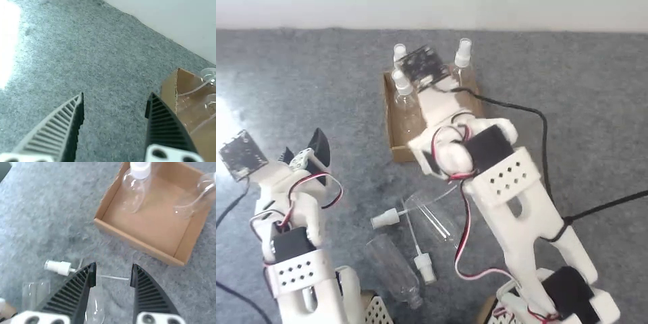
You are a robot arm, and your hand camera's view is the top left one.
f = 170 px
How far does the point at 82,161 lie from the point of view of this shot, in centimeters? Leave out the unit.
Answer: 22.9
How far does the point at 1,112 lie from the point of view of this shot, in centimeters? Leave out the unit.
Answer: 23.4
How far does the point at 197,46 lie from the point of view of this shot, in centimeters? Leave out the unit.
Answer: 51.4
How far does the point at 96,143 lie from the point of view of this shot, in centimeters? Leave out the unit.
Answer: 24.8
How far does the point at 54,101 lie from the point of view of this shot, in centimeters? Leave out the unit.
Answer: 26.4
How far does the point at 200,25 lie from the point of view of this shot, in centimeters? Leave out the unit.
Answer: 47.4
